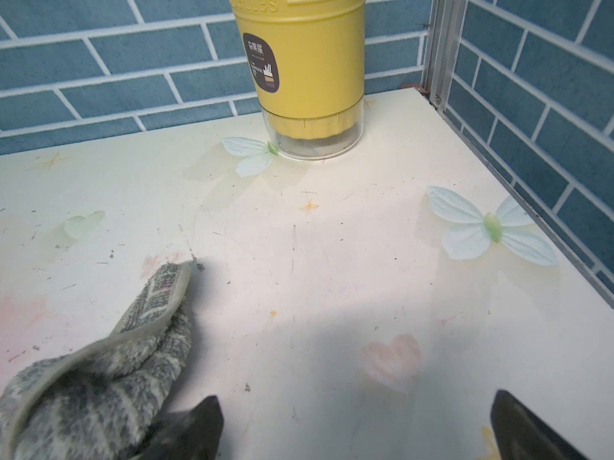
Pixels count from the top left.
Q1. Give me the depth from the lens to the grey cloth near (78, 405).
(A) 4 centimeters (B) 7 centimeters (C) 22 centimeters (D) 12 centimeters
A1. D

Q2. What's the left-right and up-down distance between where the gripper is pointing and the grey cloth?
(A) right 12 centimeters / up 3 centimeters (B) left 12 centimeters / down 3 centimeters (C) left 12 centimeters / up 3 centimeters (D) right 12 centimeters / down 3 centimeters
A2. B

